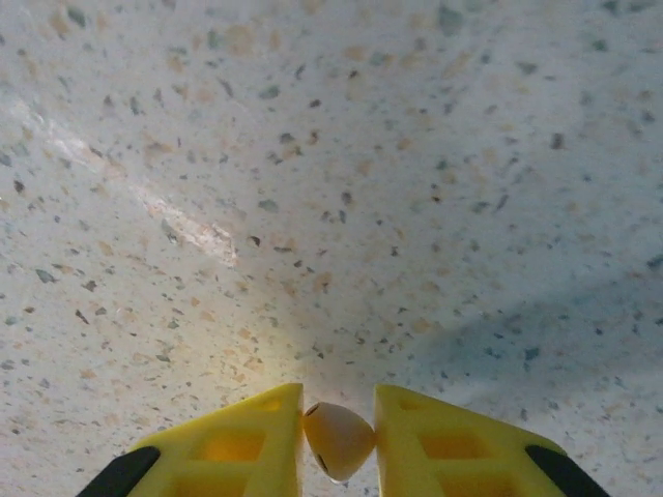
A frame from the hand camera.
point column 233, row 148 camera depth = 3 in.
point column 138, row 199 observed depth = 3 in.
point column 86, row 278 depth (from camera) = 3 in.
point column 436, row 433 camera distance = 3 in.
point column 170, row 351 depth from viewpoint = 4 in.
